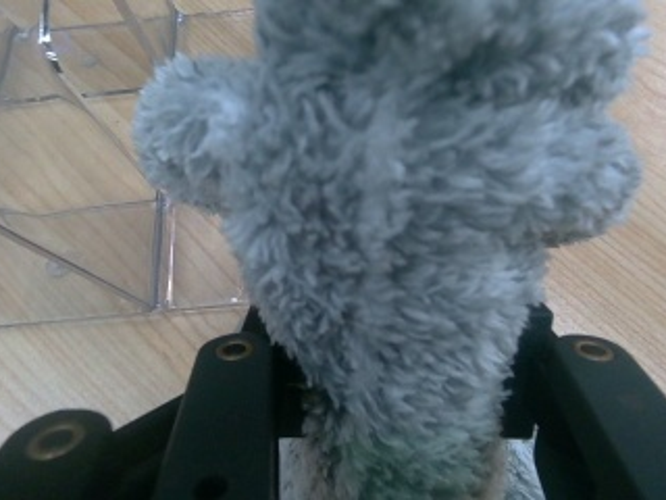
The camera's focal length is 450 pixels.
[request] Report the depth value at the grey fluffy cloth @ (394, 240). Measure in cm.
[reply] about 6.5 cm
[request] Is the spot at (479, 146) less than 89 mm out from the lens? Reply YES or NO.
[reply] YES
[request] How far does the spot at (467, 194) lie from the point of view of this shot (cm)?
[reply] about 6.2 cm
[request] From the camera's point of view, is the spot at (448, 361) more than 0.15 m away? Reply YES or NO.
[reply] NO
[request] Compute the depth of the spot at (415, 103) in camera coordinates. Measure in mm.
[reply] about 61 mm
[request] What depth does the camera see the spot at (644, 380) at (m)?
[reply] about 0.063 m
